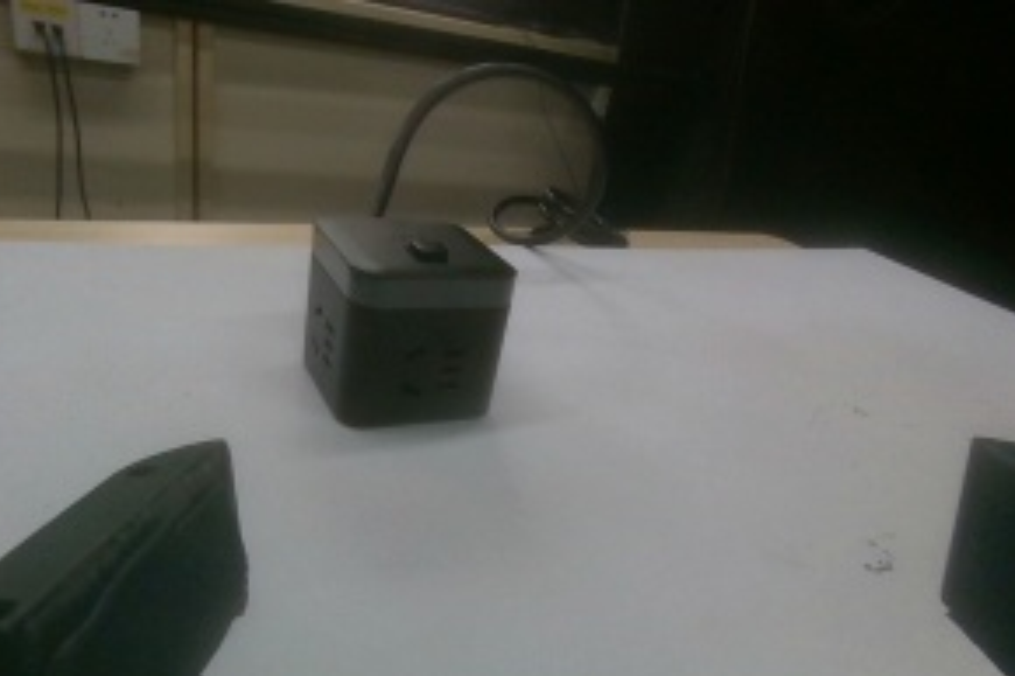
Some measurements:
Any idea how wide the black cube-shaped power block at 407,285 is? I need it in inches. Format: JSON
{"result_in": 2.7}
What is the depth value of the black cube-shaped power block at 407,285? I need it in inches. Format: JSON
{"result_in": 9.5}
